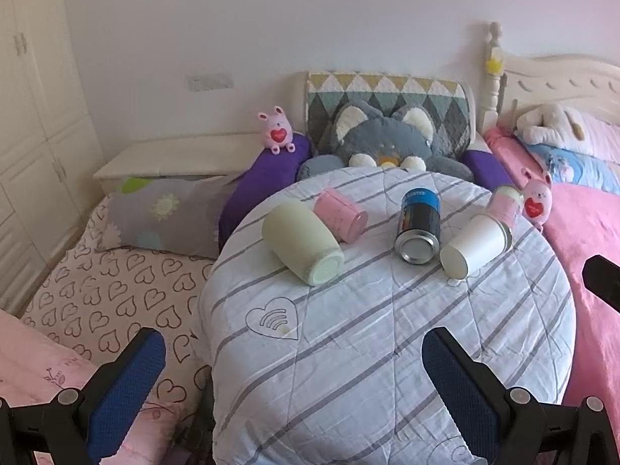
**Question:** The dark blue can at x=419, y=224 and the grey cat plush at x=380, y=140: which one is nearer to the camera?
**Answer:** the dark blue can

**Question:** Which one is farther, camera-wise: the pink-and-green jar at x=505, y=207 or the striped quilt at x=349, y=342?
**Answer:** the pink-and-green jar

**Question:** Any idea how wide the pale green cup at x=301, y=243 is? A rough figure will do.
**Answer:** 7 centimetres

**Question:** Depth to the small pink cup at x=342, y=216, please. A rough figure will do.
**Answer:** 44 centimetres

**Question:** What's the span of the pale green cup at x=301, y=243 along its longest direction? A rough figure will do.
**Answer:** 12 centimetres

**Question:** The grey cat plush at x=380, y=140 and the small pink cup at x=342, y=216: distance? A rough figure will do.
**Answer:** 71 centimetres

